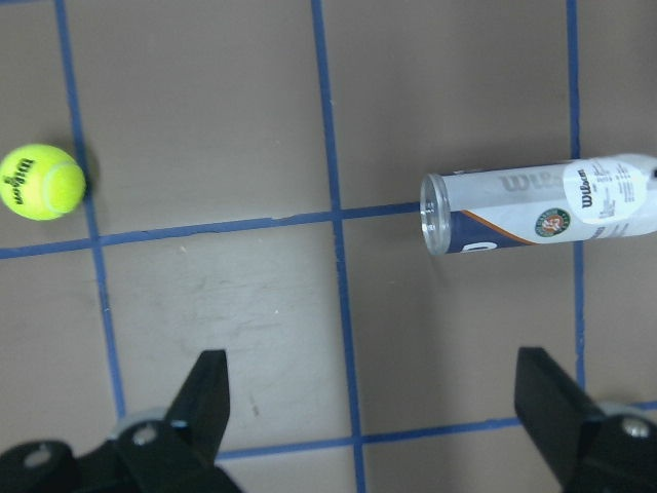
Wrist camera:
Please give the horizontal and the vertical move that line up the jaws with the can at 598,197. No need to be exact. 0.20 m to the right, then 0.03 m up
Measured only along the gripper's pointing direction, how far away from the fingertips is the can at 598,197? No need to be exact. 0.26 m
